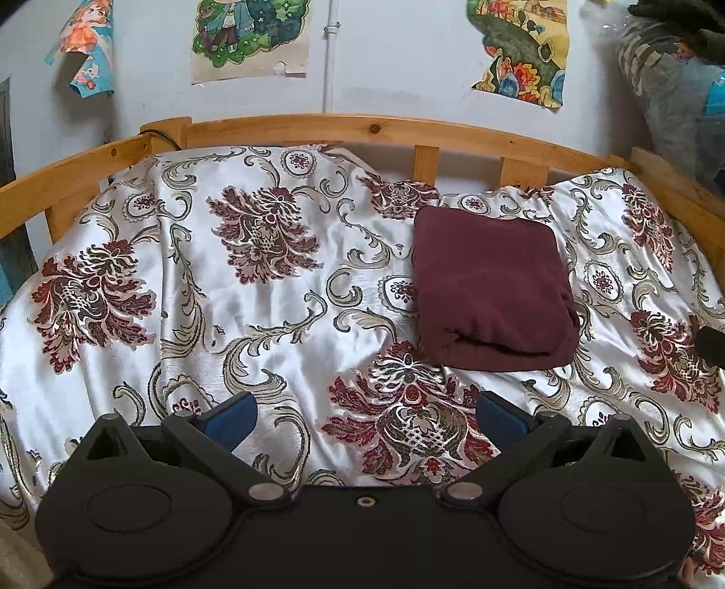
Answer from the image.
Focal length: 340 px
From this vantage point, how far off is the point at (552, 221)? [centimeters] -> 50.7 cm
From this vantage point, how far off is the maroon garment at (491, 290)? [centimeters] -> 33.4 cm
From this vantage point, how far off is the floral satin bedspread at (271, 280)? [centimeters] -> 38.8 cm
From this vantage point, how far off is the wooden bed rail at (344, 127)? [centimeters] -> 57.3 cm
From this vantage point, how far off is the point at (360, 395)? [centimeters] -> 29.1 cm
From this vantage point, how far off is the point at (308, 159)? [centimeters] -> 53.5 cm
